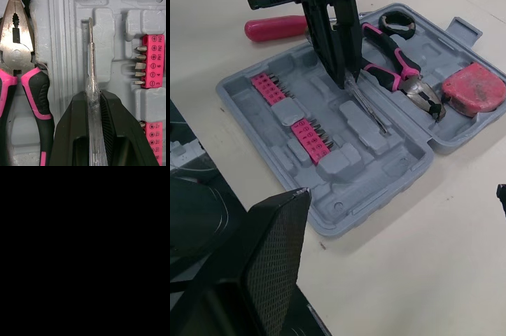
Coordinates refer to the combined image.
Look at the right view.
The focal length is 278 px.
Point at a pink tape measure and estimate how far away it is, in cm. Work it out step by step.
Position in the image: (476, 85)
Endpoints: (451, 75), (496, 107)
Size in pixels = sqrt((496 - 451)^2 + (107 - 75)^2) = 55 px
True size ≈ 5.8 cm
Distance from the camera = focal length * true size / size in pixels = 278 * 5.8 / 55 = 29.3 cm
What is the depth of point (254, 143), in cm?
24.7
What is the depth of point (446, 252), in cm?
22.1
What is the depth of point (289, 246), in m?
0.079
